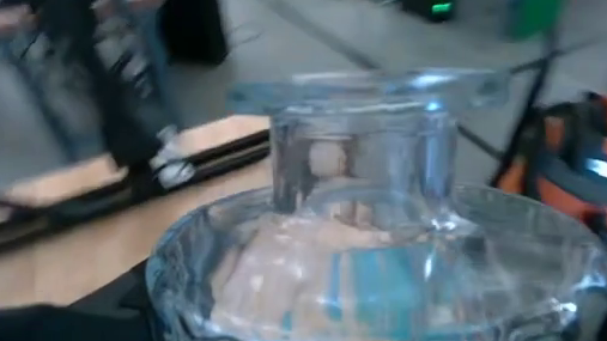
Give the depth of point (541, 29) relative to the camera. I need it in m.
3.014 m
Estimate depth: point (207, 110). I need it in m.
2.485 m
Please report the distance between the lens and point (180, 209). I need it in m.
0.737 m
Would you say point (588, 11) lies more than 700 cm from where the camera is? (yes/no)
no
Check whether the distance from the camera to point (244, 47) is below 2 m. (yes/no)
no
